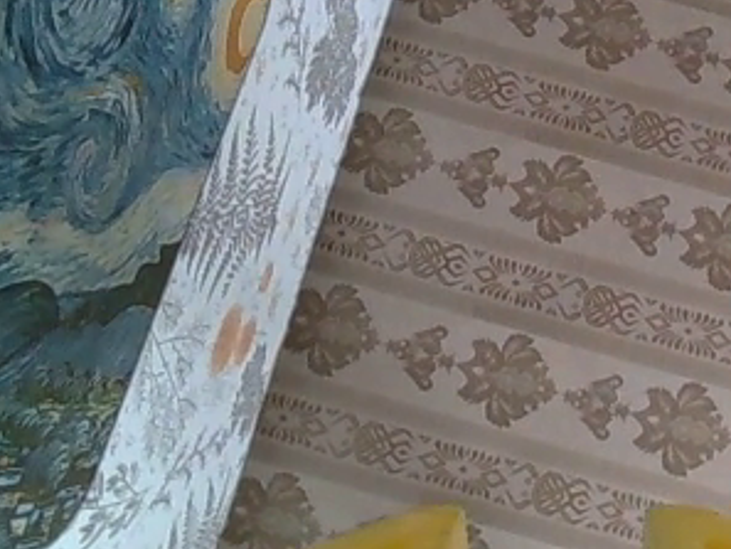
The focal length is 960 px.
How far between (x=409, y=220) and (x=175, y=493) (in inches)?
10.84

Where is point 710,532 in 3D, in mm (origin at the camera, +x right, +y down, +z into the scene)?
(30, 22, 81)

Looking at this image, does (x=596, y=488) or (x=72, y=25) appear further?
(x=596, y=488)

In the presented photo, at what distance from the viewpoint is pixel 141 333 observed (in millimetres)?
210

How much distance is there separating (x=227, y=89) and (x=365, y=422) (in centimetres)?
53.0

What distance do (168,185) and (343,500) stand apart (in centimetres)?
54.8

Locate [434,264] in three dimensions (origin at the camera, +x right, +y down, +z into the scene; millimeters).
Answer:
(53, -8, 726)

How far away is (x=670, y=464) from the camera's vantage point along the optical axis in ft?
2.261

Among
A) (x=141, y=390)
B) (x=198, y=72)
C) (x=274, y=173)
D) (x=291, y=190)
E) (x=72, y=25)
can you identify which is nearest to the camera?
(x=72, y=25)

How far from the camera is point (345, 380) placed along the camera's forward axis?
72.4 centimetres

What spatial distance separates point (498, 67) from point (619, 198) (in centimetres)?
13.9

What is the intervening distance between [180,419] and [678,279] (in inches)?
14.98

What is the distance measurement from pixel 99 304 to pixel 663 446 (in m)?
0.584

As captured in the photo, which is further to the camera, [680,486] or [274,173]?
[680,486]

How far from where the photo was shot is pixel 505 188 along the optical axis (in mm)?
724

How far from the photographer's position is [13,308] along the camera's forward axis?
0.511ft

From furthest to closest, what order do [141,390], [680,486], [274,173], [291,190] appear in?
[680,486], [291,190], [274,173], [141,390]

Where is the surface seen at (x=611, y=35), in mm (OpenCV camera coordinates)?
(192, -188, 725)

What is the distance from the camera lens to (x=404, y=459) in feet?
2.342

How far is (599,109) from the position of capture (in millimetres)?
721

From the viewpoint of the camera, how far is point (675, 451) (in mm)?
689

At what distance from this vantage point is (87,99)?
0.155m

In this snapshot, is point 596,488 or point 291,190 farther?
point 596,488
